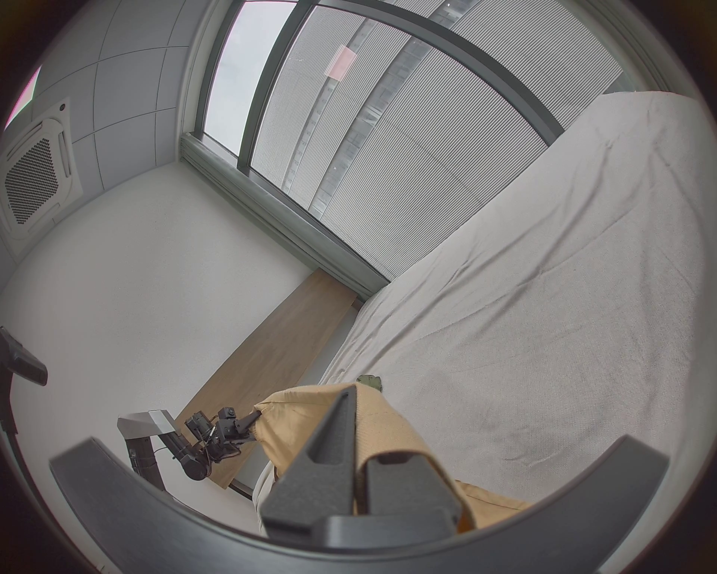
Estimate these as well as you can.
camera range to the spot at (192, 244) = 112.0 centimetres.
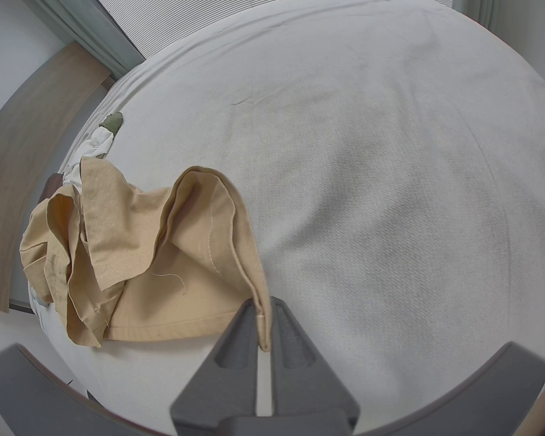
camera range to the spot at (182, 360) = 11.8 centimetres.
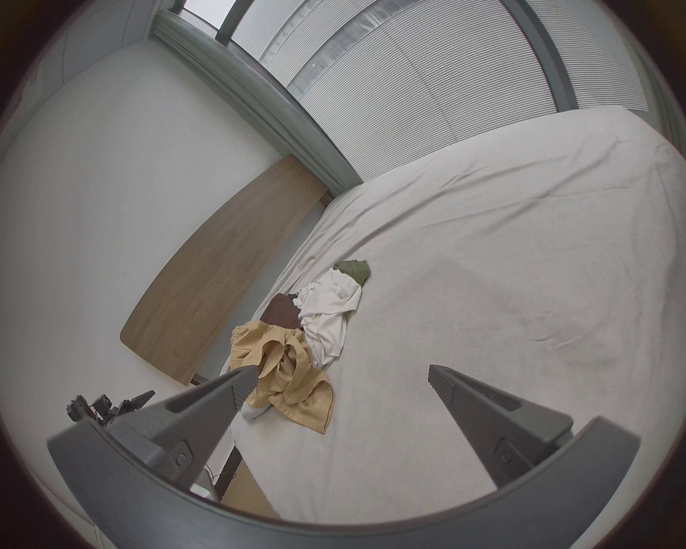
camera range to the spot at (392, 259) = 47.4 centimetres.
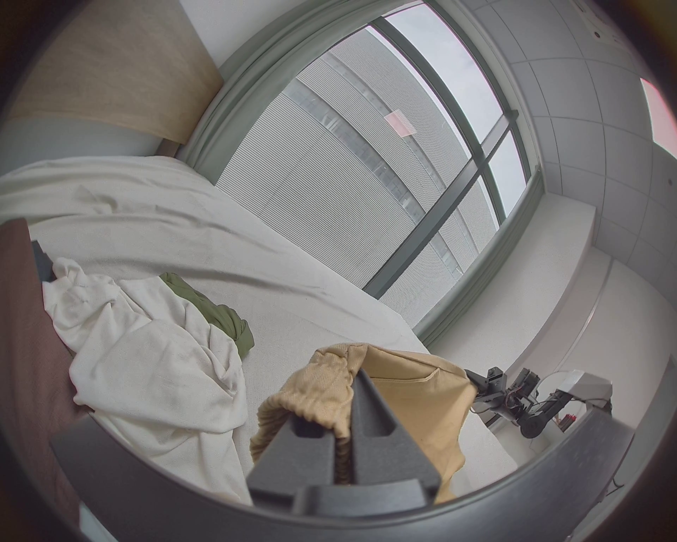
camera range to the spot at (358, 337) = 57.6 centimetres.
